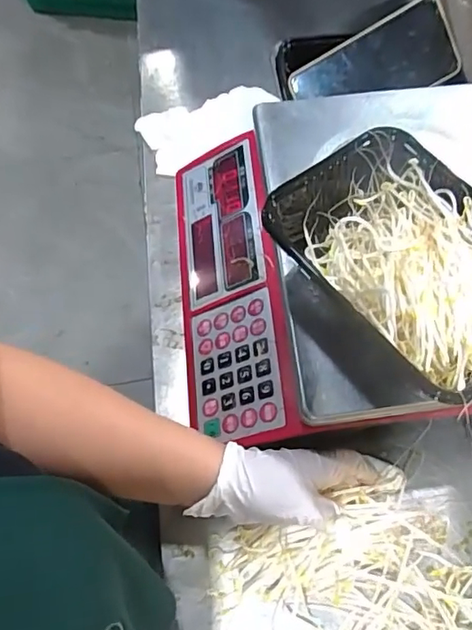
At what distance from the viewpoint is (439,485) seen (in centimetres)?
40.1

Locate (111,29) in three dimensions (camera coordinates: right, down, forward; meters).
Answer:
(-0.436, -1.030, 2.116)

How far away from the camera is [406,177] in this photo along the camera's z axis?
362 millimetres

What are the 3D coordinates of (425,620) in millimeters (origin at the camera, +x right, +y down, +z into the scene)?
(143, 231, 350)

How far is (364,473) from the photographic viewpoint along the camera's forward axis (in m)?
0.38

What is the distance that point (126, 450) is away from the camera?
1.153ft

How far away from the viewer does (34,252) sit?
1.72m

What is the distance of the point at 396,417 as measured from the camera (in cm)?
34.6

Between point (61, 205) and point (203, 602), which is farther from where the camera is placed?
point (61, 205)

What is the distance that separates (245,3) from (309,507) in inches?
26.54

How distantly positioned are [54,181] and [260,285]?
5.050ft

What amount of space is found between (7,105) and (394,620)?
6.438 feet

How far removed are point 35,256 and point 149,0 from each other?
1.10 metres

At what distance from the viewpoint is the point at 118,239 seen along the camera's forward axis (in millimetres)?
1660

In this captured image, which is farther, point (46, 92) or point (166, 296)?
point (46, 92)

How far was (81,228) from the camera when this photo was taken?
5.638 ft

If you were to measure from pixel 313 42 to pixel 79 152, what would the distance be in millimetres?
1390

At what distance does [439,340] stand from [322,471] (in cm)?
12.9

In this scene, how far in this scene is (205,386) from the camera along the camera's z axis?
0.42m

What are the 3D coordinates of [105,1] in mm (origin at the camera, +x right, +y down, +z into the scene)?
(-456, -1122, 2113)

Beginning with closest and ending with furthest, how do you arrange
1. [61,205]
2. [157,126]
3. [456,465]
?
[456,465]
[157,126]
[61,205]

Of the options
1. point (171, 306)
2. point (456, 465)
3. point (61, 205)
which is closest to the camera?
point (456, 465)

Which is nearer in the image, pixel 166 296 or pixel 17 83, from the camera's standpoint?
pixel 166 296
